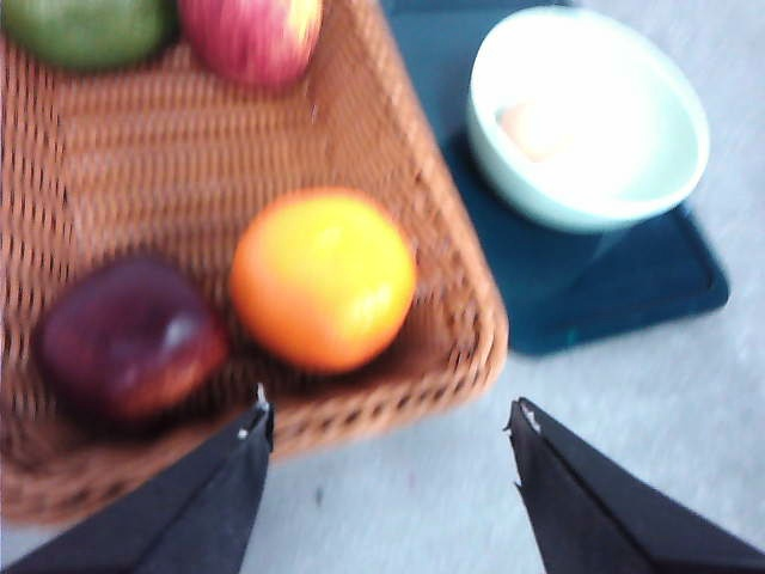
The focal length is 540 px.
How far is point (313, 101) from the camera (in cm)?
31.4
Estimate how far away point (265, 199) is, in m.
0.285
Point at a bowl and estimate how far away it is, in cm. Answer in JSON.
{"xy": [604, 86], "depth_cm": 35.3}
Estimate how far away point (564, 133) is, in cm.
35.9
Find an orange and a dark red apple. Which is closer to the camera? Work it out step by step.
Orange: pixel (325, 272), depth ≈ 21.0 cm
Dark red apple: pixel (132, 340), depth ≈ 18.5 cm
Compare the depths: 18.5 < 21.0
Closer to the camera: dark red apple
